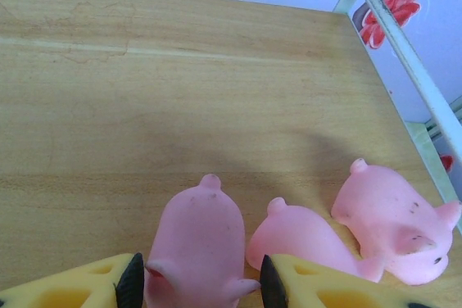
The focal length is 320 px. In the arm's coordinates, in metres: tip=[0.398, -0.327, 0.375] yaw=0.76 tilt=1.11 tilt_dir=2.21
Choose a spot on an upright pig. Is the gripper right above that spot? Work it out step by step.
Upright pig: pixel (197, 239)
Spot straight below the gripper: (203, 249)
Error right in the picture: about -0.003 m
Error up in the picture: about 0.001 m
Picture right, in the arm's axes = (cos(yaw), sin(yaw)) = (cos(0.76), sin(0.76)) = (0.725, 0.689)
Picture up, in the arm's axes = (-sin(yaw), cos(yaw)) = (-0.689, 0.725)
Move = error right * picture right + error up * picture up = -0.003 * (0.725, 0.689) + 0.001 * (-0.689, 0.725) = (-0.003, -0.001) m
Goal = tip + move = (0.398, -0.327) + (-0.003, -0.001) = (0.395, -0.328) m
Distance to move = sqrt((-0.003)^2 + (-0.001)^2) = 0.003 m
Lined up (within 0.02 m)? 0.003 < 0.02, so yes
